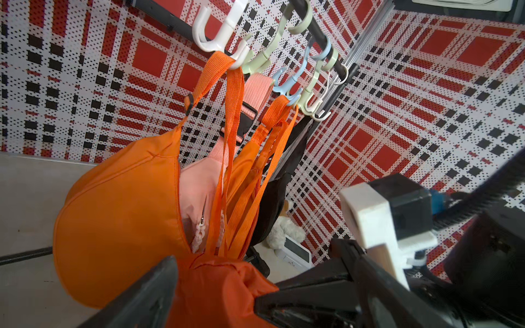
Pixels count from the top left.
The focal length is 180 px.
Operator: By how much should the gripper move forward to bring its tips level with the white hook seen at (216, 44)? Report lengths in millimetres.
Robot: 211
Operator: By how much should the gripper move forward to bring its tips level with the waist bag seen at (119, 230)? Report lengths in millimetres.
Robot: 127
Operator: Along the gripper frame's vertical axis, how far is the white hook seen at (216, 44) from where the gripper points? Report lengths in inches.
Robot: up by 4.2
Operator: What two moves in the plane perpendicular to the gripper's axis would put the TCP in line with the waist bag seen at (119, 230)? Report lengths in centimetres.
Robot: left by 20.4 and down by 10.8
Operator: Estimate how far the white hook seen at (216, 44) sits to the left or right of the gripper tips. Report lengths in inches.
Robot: left by 2.5
